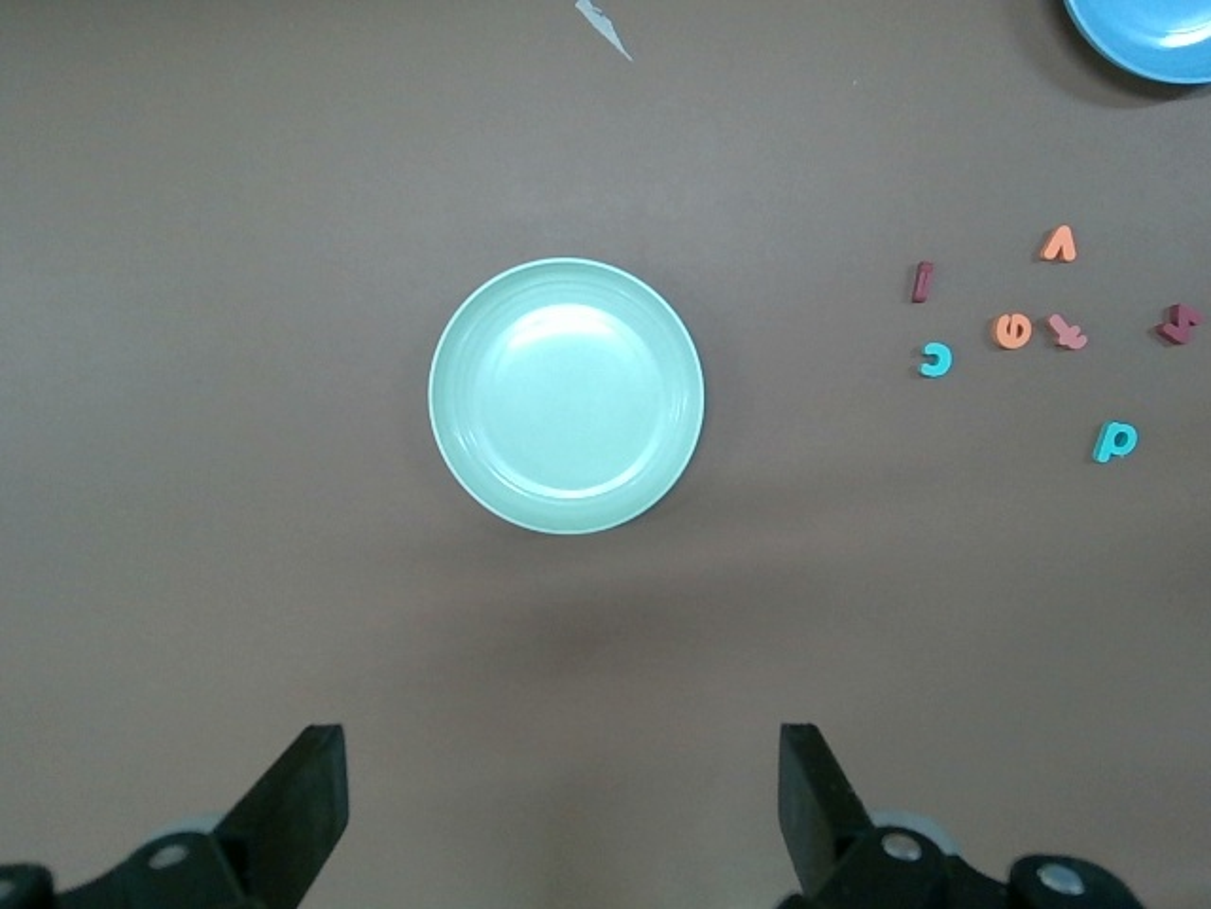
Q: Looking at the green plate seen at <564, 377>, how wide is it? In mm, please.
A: 196
